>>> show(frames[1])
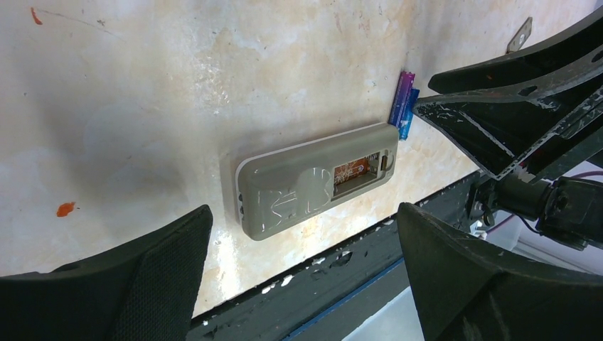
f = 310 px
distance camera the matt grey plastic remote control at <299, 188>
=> ~7.0 inches
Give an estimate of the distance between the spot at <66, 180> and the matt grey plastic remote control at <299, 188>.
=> ~4.2 inches
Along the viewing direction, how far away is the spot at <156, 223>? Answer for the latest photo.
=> ~5.9 inches
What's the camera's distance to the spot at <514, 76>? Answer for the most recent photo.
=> ~8.4 inches
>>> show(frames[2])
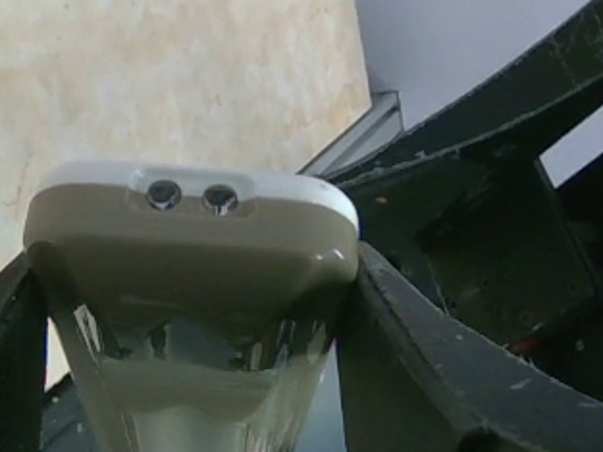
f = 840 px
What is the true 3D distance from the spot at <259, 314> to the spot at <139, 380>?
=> ~1.2 inches
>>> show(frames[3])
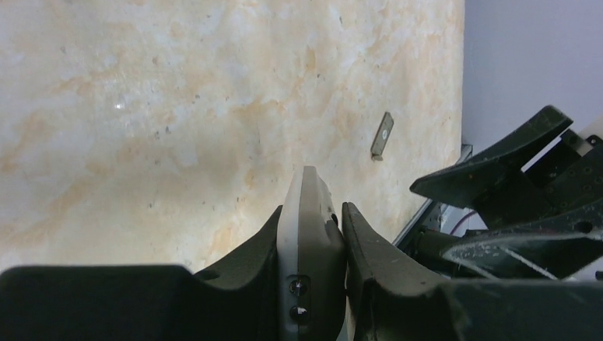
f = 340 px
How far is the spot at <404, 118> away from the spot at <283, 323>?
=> ~15.3 inches
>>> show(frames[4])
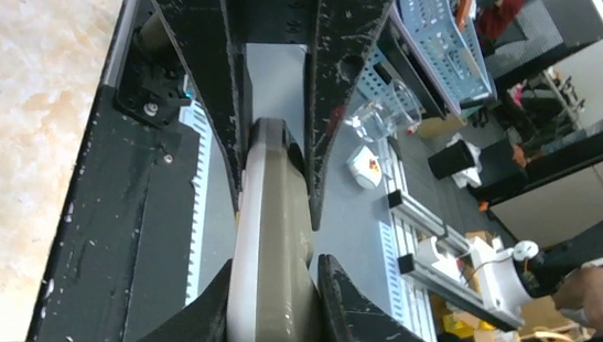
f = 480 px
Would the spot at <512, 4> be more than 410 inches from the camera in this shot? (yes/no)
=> No
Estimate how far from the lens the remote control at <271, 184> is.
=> ~5.7 inches
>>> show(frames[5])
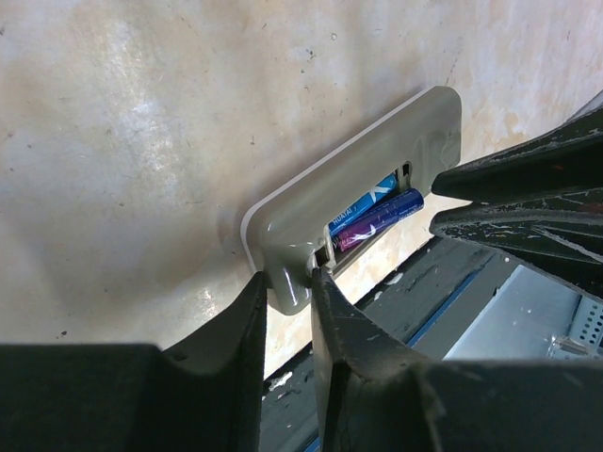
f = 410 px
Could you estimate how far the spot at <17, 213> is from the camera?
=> ~3.8 inches
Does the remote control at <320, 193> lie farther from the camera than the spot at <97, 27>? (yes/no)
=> Yes
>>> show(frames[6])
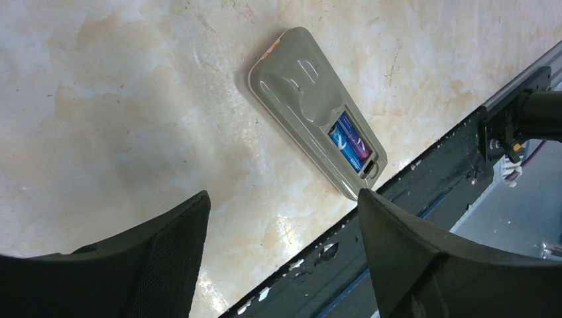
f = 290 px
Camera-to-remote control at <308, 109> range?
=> ~6.8 inches
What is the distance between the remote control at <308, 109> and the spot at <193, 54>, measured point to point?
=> ~2.8 inches
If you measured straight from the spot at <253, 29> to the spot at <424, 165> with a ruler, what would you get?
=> ~8.7 inches
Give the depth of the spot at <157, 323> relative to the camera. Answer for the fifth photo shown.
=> ~5.3 inches
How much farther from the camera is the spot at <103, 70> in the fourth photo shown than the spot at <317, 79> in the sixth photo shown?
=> 11.6 inches
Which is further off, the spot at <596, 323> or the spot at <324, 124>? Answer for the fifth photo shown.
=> The spot at <596, 323>
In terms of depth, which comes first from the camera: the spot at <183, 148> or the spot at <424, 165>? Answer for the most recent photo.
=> The spot at <183, 148>
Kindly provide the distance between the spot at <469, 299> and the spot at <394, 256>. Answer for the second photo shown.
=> ~1.0 inches
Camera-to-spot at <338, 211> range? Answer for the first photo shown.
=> ~9.7 inches
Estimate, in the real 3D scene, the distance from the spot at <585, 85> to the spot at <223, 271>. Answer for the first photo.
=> ~8.8 inches
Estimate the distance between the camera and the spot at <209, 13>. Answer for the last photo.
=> ~5.9 inches
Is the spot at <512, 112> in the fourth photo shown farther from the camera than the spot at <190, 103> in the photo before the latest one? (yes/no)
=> Yes
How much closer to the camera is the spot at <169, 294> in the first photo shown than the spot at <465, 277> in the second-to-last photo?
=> 8.8 inches
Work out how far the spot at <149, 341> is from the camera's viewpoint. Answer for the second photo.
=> ~5.3 inches
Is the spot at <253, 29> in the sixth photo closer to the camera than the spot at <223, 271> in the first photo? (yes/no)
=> Yes
